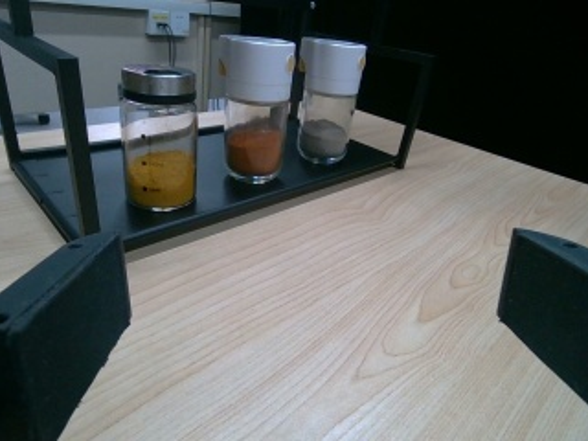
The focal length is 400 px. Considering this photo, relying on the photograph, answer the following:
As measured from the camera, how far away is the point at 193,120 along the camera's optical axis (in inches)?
14.39

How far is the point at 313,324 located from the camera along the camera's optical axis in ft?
0.876

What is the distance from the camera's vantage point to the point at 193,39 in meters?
1.732

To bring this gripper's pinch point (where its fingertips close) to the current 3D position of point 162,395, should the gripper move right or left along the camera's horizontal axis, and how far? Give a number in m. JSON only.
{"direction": "left", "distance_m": 0.070}

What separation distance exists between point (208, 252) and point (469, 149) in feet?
1.900

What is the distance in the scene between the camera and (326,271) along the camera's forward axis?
32.6 centimetres

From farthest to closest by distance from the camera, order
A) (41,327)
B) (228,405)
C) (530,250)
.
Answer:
(228,405)
(530,250)
(41,327)

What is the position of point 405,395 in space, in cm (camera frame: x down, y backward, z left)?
(9.9, -22.7, -6.2)

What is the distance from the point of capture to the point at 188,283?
0.283 metres

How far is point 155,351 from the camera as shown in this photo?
224 millimetres

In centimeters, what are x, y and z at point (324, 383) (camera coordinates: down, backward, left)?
(9.1, -22.5, -1.7)

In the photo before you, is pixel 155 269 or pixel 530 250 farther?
pixel 155 269

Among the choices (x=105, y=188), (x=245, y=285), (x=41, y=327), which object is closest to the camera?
(x=41, y=327)

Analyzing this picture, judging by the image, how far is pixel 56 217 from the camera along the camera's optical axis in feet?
1.079

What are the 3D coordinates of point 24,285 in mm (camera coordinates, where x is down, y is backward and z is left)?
(11, -65, 46)

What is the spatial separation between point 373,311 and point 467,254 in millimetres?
151

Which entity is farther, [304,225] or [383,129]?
[383,129]

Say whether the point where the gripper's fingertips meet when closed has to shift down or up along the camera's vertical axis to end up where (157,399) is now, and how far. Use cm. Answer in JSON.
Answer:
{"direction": "down", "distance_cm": 8.3}

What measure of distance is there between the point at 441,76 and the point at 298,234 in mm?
876

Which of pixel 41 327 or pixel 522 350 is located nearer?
pixel 41 327

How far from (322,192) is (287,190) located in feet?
0.174

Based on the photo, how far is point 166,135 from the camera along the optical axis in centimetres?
34.7

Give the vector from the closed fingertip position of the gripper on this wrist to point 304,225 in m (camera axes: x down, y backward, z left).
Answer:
(-0.003, -0.277, -0.007)

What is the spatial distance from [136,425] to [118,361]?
0.138 ft

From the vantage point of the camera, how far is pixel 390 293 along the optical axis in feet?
1.025

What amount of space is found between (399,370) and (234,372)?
0.100 metres

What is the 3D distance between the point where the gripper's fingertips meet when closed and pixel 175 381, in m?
0.141
